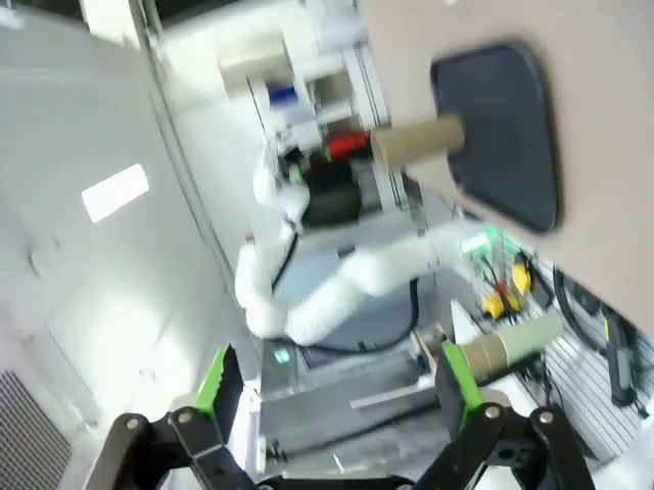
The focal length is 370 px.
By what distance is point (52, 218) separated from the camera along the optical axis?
7.062 ft

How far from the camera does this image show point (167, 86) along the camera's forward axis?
4123mm

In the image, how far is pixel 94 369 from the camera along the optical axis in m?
2.155

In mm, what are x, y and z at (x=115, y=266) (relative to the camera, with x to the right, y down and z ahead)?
(-1645, 86, 2765)

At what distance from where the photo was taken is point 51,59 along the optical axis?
90.52 inches

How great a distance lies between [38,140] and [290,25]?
306.1 centimetres

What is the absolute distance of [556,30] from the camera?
297 mm

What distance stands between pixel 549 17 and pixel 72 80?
3.639 meters

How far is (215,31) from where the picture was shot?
384.8 centimetres

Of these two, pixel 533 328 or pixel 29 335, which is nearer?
pixel 533 328

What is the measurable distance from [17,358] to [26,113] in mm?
1745

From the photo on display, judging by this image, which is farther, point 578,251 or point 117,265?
point 117,265

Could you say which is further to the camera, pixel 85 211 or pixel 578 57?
pixel 85 211

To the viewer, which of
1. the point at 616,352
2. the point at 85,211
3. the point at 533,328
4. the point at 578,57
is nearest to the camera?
the point at 578,57

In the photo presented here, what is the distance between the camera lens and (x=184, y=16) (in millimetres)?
3771

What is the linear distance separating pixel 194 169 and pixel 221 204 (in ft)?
1.875

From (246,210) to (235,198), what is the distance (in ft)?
0.700

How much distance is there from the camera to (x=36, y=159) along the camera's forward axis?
206.6cm

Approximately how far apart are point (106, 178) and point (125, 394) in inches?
73.88

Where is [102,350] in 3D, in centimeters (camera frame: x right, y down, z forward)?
(-152.0, 67.1, 229.8)

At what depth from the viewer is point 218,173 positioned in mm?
4515

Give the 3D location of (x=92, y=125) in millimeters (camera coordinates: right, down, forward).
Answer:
(-2054, -1209, 2848)

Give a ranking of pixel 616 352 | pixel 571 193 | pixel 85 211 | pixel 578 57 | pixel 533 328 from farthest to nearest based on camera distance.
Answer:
pixel 85 211, pixel 533 328, pixel 616 352, pixel 571 193, pixel 578 57
